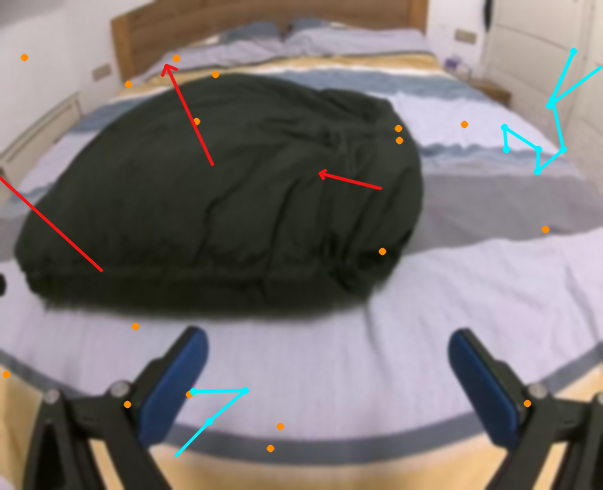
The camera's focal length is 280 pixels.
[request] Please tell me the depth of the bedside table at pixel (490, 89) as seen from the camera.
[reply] 44.9 inches.
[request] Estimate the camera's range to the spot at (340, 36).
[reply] 40.5 inches.
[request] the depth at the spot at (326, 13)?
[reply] 44.7 inches.
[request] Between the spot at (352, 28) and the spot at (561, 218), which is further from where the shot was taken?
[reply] The spot at (352, 28).
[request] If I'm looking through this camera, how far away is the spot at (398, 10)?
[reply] 43.6 inches.
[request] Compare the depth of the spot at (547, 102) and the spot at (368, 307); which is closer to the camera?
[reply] The spot at (368, 307).
